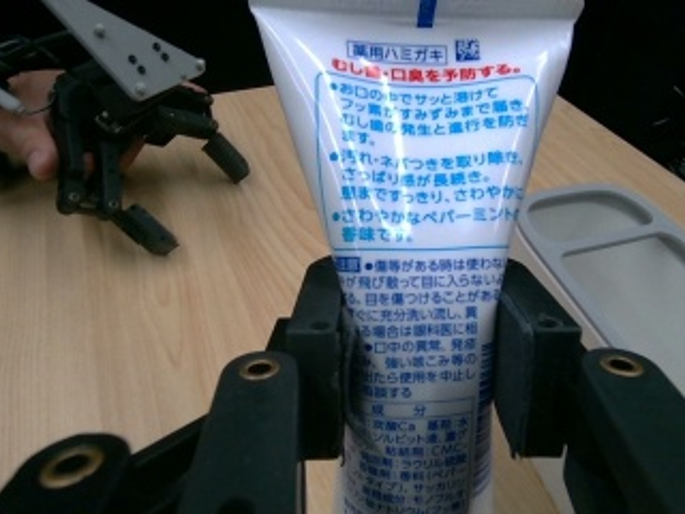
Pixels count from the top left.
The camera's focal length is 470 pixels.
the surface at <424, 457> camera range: 8.4 centimetres.
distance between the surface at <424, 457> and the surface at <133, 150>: 34.9 centimetres.
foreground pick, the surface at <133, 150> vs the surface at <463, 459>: The surface at <463, 459>.
